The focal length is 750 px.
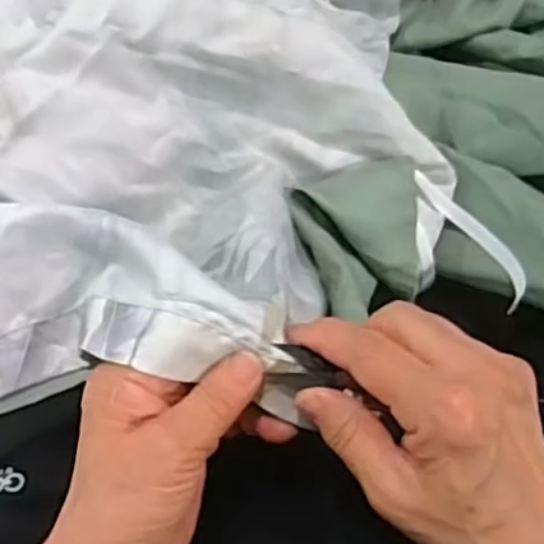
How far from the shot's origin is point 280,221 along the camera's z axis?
398 millimetres

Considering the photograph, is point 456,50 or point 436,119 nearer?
point 436,119

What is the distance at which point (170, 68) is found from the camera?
40.1 cm

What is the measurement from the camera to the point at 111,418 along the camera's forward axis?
1.031 ft

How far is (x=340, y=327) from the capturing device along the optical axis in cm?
32.6

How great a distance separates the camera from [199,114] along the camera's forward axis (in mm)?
415

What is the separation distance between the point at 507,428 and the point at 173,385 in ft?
0.46

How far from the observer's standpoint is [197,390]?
32.7 cm

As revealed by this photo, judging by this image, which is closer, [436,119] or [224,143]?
[224,143]

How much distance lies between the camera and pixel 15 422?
38.5 cm

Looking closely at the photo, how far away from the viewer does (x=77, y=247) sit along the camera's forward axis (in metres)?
0.37

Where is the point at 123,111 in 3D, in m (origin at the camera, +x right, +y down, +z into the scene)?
(-0.077, -0.083, 0.389)

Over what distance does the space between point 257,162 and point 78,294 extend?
0.13 meters

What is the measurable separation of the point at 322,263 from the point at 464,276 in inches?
3.96

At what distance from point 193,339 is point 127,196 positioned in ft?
0.35

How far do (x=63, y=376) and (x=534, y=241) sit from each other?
0.27 m

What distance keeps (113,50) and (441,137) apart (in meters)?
0.21

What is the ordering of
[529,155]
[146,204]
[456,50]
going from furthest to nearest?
1. [456,50]
2. [529,155]
3. [146,204]

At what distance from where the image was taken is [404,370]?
0.984 feet

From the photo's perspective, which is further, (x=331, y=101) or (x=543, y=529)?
(x=331, y=101)

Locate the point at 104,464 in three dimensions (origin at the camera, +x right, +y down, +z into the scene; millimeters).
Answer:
(-68, 78, 306)

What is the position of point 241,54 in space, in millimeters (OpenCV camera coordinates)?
(-16, -118, 405)

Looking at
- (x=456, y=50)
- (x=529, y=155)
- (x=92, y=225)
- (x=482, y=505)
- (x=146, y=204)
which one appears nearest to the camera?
(x=482, y=505)
